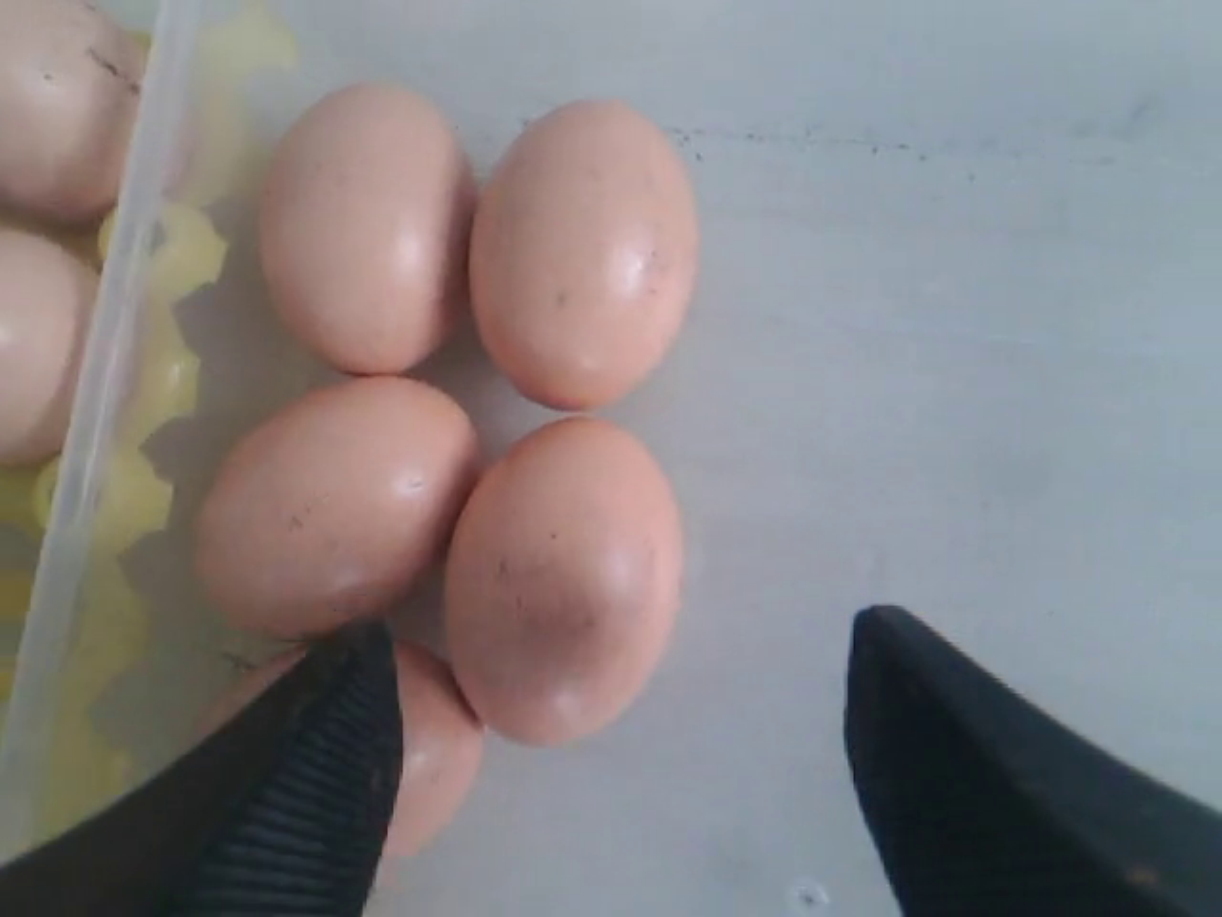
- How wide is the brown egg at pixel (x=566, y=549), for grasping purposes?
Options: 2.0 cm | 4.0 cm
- 4.0 cm
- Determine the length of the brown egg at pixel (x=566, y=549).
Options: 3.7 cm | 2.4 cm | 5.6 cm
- 5.6 cm
